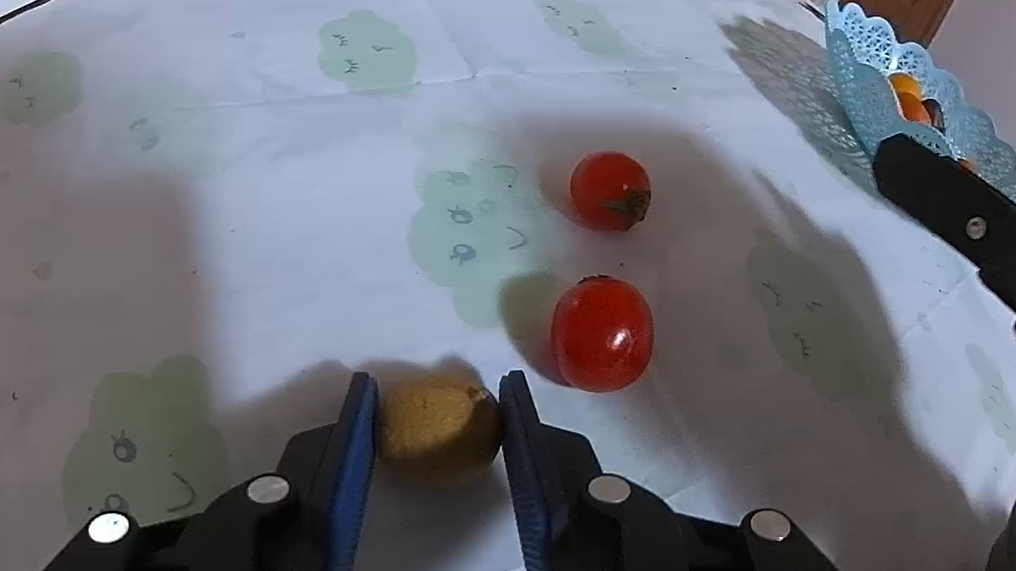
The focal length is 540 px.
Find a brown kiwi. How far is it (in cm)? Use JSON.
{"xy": [438, 432], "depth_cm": 10.7}
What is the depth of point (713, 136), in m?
0.220
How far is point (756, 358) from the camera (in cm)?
15.1
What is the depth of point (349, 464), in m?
0.088
